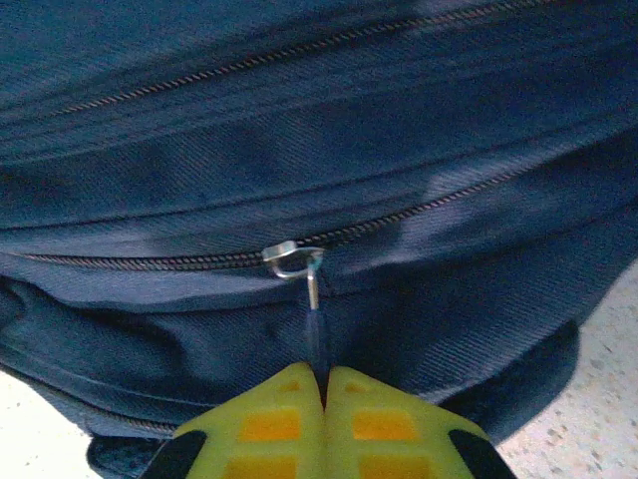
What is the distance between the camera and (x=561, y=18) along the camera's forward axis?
3.26 inches

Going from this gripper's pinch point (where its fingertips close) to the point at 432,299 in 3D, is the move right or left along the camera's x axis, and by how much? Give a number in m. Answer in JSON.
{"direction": "right", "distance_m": 0.028}

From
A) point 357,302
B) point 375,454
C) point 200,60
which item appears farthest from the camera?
point 357,302

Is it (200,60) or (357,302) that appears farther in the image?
(357,302)

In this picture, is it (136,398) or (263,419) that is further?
(136,398)

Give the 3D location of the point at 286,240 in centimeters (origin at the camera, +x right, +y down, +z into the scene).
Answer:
(-0.8, -0.1, 9.6)

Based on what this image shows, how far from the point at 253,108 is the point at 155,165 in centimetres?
2.8

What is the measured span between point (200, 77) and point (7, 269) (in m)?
0.077

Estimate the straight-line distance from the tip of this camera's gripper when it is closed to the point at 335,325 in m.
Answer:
0.018

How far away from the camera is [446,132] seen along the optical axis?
3.45 inches

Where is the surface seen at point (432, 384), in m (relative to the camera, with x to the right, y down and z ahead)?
(0.028, 0.035, 0.096)

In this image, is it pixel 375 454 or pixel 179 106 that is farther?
pixel 179 106

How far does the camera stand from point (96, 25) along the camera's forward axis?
3.46 inches

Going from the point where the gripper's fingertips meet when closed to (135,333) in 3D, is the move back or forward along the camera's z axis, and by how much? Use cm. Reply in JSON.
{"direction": "forward", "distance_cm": 2.0}

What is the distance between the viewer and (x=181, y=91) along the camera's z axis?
0.089m

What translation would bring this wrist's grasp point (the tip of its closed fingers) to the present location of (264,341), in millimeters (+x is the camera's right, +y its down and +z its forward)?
(-17, -8, 15)

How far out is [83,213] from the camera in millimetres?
97

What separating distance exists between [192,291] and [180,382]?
2.8 centimetres

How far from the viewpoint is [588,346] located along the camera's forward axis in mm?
151

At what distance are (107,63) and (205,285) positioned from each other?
2.25 inches

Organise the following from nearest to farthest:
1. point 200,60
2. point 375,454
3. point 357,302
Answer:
point 375,454, point 200,60, point 357,302

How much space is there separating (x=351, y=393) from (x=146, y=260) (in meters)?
0.061

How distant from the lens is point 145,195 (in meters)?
0.094

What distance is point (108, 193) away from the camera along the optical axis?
3.76 inches

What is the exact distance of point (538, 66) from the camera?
0.085 metres

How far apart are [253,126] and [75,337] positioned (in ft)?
0.264

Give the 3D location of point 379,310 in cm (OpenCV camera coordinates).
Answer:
(1.6, 1.8, 10.4)
